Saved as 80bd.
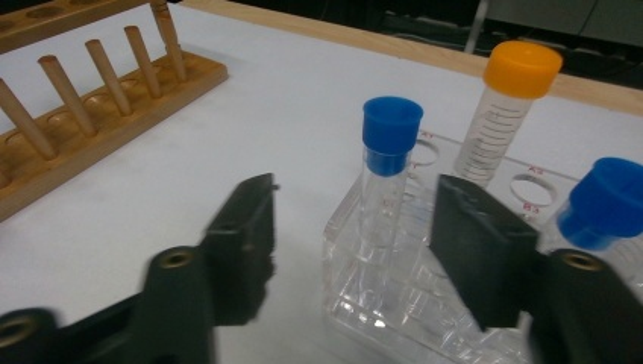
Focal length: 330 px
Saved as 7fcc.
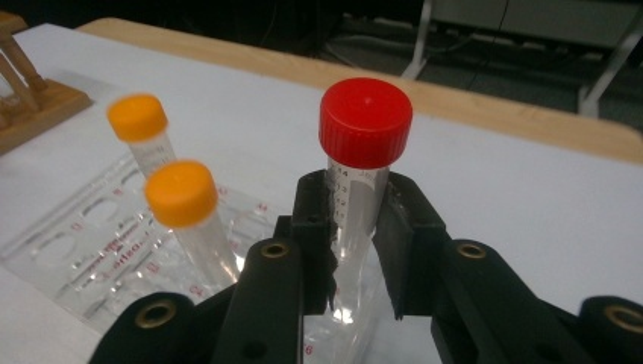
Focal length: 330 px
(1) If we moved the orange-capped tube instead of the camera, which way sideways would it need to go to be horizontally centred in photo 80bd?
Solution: left
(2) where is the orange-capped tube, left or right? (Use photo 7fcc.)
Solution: left
